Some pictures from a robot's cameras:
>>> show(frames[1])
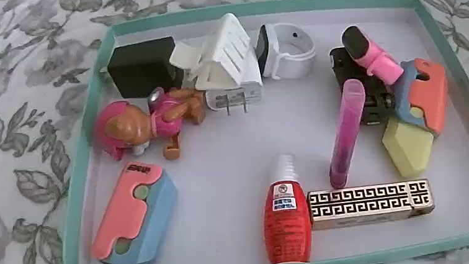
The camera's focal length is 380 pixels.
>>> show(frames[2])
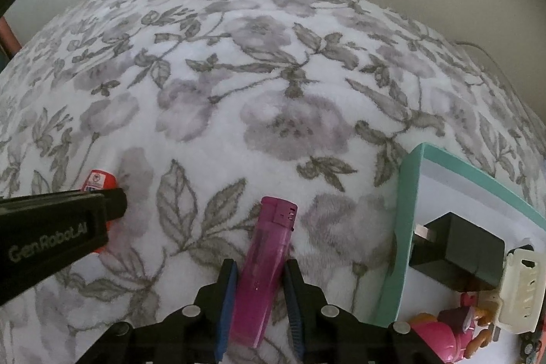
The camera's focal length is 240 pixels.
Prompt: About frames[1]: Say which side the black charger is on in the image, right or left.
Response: left

